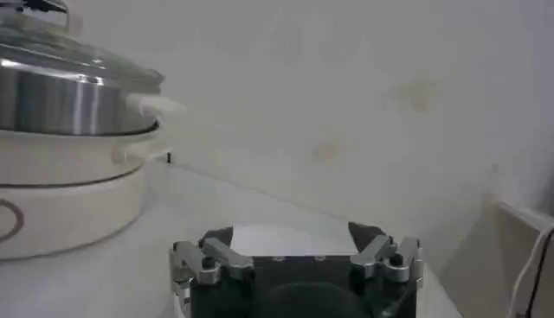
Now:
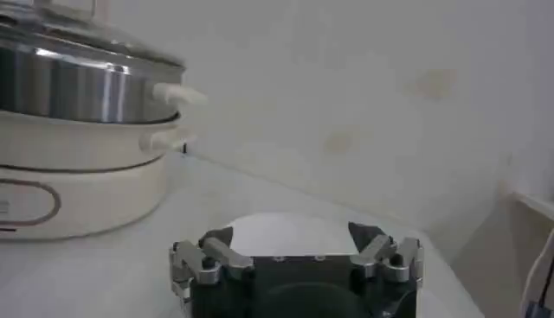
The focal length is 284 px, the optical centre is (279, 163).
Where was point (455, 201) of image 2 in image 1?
[442, 211]
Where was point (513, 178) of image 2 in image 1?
[498, 188]
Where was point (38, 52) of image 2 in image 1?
[3, 63]
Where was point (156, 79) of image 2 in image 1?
[130, 90]
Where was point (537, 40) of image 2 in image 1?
[516, 53]
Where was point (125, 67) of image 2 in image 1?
[97, 78]
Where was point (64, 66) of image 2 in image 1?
[31, 77]
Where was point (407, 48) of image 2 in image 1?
[391, 59]
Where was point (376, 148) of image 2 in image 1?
[363, 158]
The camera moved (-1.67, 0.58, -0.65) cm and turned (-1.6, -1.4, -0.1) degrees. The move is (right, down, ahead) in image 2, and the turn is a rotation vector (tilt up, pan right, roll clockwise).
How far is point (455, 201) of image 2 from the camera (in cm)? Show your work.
In image 1: (442, 211)
Lens distortion: small
Corrected for the turn = (442, 211) rotated by (1.6, 1.4, 0.1) degrees = (451, 204)
Parallax in x = 451 − 455 = -4 px, too small to triangulate
Estimated depth ≈ 63.4 cm
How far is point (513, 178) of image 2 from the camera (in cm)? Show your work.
In image 1: (498, 188)
Lens distortion: small
Corrected for the turn = (498, 188) rotated by (1.6, 1.4, 0.1) degrees = (509, 181)
Parallax in x = 509 − 513 = -4 px, too small to triangulate
Estimated depth ≈ 60.1 cm
